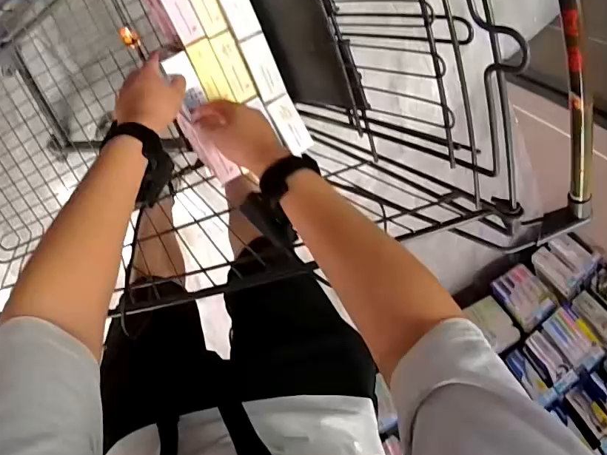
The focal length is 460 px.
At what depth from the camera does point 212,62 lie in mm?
583

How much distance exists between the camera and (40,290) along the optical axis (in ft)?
0.976

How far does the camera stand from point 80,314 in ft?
1.019

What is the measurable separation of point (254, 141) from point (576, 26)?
0.356 meters

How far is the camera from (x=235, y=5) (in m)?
0.548

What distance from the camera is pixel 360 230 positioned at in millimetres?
380

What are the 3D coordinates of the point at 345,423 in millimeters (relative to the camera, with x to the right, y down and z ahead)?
(64, 257, 562)

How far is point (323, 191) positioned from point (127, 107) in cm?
25.2

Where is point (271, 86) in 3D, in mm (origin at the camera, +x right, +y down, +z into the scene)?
(-41, -197, 618)

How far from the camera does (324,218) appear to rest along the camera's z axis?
1.322 ft

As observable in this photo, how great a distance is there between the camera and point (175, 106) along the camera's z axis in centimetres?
50.1

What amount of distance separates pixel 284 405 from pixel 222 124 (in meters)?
0.357

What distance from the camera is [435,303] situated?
0.352m

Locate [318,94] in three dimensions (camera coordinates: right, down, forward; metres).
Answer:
(0.023, -0.175, 0.591)

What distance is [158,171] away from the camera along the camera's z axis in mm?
482
